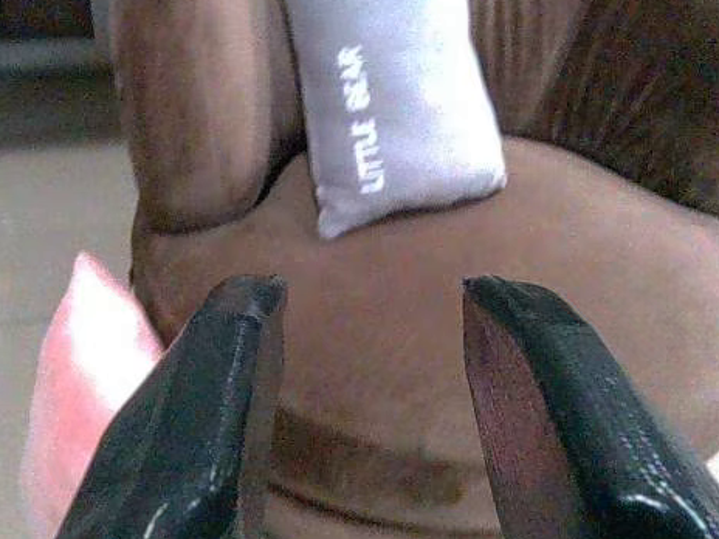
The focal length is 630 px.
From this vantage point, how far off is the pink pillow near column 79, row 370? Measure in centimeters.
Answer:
Roughly 56.8 centimeters
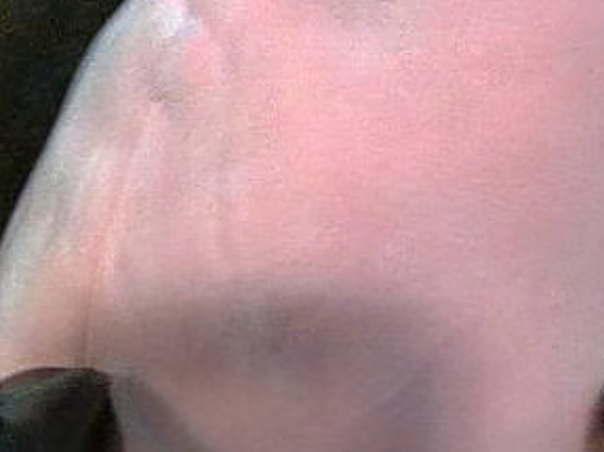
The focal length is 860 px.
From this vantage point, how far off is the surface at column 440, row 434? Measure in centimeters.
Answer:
Roughly 9.5 centimeters
